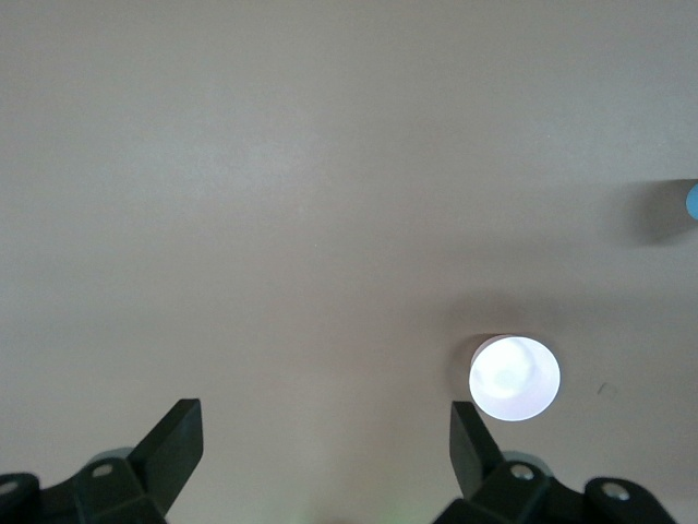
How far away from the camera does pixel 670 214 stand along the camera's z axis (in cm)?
55.2

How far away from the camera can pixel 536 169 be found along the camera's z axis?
554mm

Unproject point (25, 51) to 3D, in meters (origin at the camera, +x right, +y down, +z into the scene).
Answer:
(-0.441, -0.290, 0.568)

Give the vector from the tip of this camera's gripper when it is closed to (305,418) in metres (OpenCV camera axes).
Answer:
(-0.059, 0.166, 0.469)

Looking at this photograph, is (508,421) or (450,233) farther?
(508,421)

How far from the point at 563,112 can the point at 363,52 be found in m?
0.268

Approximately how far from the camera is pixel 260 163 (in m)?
0.574

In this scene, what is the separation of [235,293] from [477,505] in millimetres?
555

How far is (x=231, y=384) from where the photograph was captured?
2.071 ft

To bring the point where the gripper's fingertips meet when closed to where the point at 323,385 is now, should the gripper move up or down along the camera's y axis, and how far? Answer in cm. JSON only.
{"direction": "down", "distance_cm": 11.3}

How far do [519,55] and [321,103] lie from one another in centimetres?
25.9

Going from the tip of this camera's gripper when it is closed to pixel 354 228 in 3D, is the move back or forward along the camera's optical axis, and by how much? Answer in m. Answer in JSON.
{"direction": "forward", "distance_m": 0.417}

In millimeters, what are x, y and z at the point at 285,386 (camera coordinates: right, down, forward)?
(-100, 178, 627)

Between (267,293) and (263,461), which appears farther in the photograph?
(263,461)

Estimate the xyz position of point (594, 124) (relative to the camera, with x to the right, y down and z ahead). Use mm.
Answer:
(312, -182, 540)

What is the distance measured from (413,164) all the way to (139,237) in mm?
400

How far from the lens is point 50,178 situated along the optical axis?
59.5 cm

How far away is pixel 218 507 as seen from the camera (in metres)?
0.669

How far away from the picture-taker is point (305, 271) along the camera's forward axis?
0.595 meters

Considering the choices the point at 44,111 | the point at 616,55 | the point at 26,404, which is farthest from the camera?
the point at 26,404

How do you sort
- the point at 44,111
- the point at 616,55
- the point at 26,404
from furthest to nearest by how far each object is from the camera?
the point at 26,404 > the point at 44,111 > the point at 616,55

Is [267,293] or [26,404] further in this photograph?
[26,404]

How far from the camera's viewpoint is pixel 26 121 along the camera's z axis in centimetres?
58.4

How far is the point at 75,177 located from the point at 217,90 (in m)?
0.240

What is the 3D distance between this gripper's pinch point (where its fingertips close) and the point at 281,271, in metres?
0.446

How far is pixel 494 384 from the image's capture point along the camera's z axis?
603mm

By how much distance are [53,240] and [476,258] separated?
60.6cm
